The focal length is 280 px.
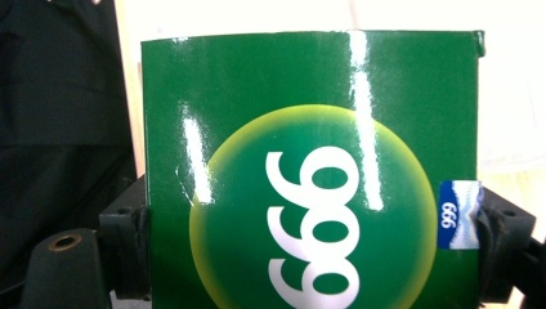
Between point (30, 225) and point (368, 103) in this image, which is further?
point (30, 225)

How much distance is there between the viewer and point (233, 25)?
294mm

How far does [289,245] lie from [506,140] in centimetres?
36.1

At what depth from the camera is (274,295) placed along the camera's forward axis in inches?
2.68

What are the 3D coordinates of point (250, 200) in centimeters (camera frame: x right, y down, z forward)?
(-0.5, 1.1, 6.6)

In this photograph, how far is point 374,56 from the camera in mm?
62

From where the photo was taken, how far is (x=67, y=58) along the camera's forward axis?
27.5 cm

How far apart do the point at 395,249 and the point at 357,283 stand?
0.041ft

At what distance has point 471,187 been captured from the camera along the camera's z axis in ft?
0.22

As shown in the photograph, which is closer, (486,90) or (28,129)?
(28,129)

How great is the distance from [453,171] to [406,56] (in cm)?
2.9

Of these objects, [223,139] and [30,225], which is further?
[30,225]

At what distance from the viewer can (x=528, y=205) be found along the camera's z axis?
309 millimetres

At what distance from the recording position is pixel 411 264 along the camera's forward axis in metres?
0.07

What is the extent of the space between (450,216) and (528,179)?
0.35 meters

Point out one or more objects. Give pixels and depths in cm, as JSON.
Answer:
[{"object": "green box", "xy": [309, 174], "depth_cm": 6.5}]

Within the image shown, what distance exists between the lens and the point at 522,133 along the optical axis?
316 millimetres

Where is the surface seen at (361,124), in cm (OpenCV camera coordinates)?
(2.0, -0.7, 6.4)
